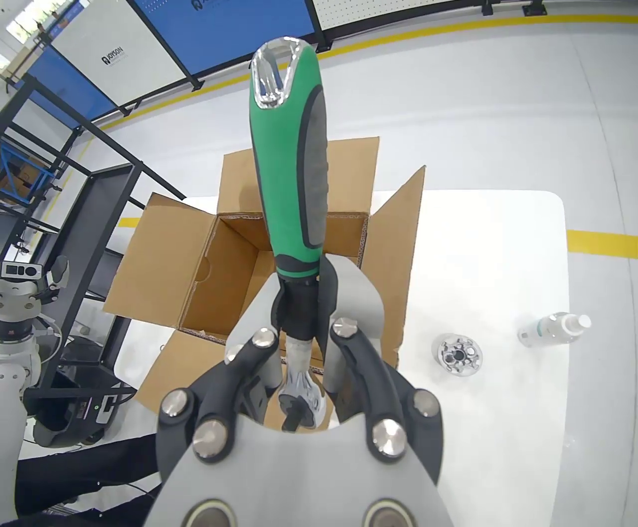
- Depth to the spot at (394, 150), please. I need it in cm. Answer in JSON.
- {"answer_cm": 130.5}
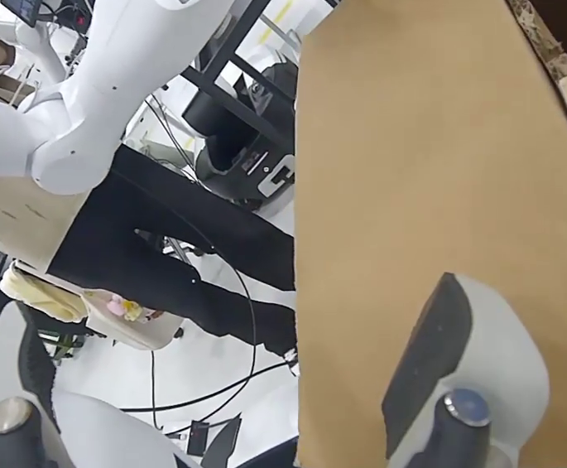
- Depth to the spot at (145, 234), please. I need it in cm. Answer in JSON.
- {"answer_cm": 93.3}
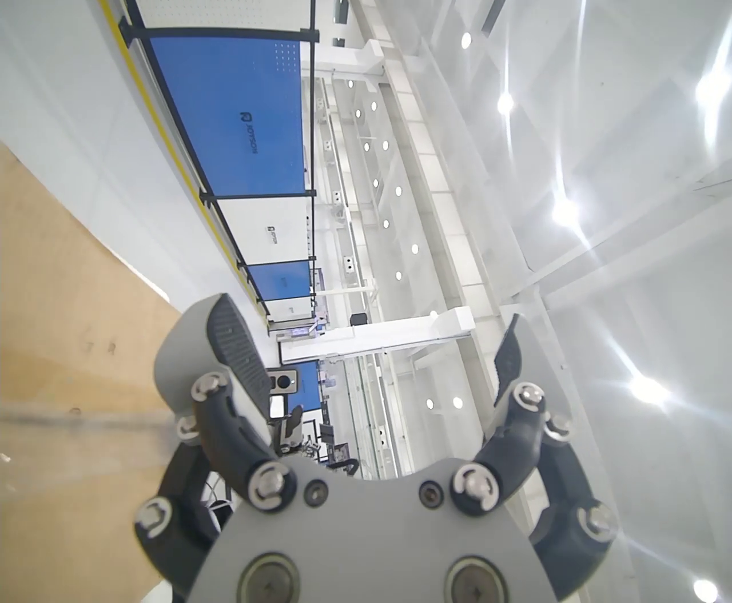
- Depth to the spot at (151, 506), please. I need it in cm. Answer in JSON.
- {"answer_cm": 6.4}
